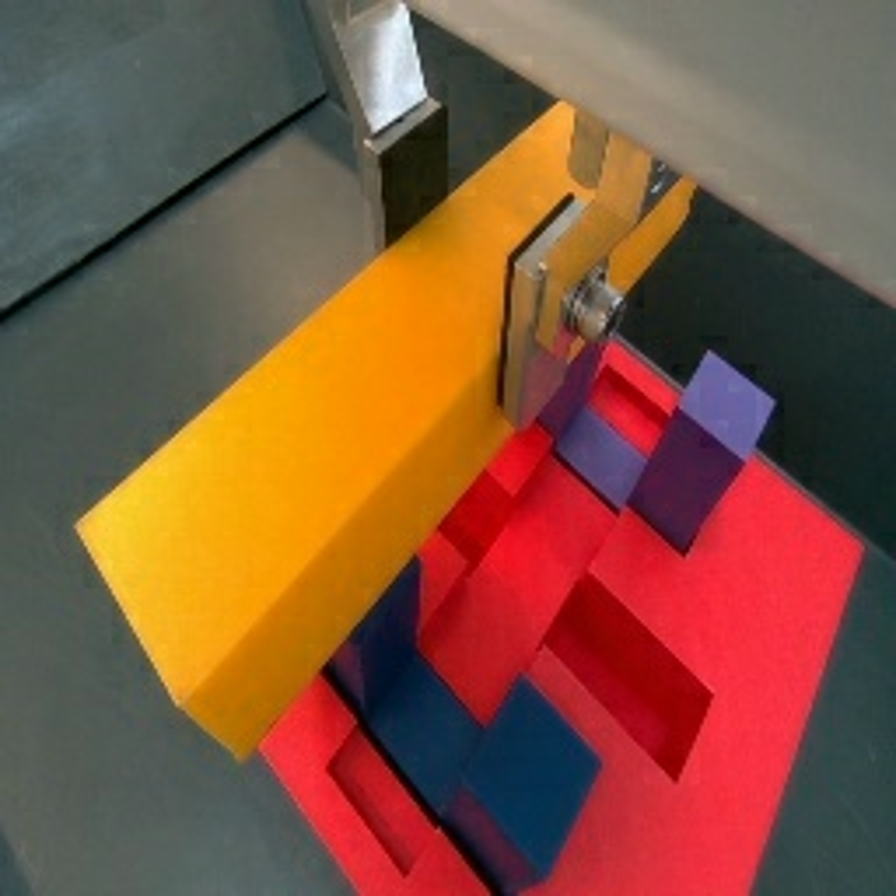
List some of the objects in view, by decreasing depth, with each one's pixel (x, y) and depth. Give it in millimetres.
1. blue block: [589, 446], 279 mm
2. purple block: [575, 390], 253 mm
3. red board with slots: [694, 677], 223 mm
4. blue block: [425, 729], 217 mm
5. purple block: [719, 418], 211 mm
6. blue block: [383, 645], 185 mm
7. blue block: [530, 778], 153 mm

